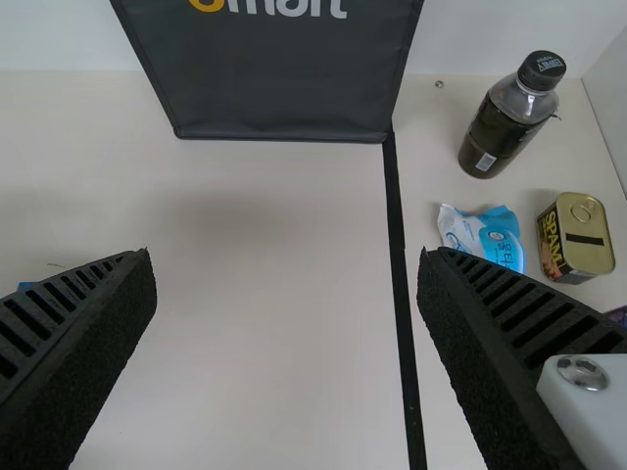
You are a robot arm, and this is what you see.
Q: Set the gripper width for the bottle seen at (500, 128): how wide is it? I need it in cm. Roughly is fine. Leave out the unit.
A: 7
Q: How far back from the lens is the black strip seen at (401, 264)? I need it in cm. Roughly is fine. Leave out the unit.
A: 47
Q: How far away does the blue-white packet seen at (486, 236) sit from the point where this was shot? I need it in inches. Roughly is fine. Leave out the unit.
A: 17
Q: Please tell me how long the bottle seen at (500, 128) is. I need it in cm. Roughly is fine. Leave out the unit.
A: 17
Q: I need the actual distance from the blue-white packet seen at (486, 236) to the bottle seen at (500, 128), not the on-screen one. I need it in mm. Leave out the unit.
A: 128
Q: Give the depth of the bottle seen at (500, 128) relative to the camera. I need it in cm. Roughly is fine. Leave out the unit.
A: 44
